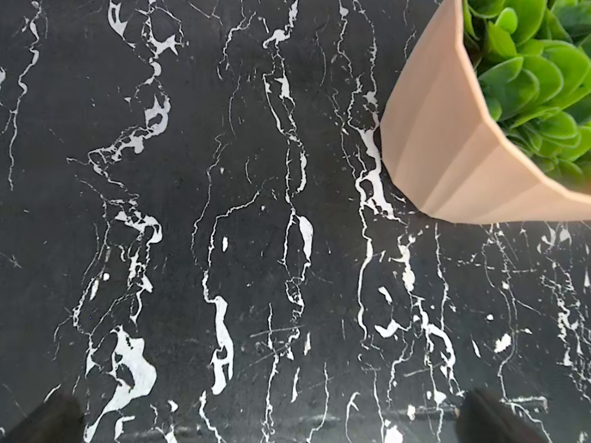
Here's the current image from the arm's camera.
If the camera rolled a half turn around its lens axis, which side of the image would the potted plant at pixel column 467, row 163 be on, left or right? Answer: left
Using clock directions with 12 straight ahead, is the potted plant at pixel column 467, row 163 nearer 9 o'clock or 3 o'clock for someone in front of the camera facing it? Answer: 9 o'clock
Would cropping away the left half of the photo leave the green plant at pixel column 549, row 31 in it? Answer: yes
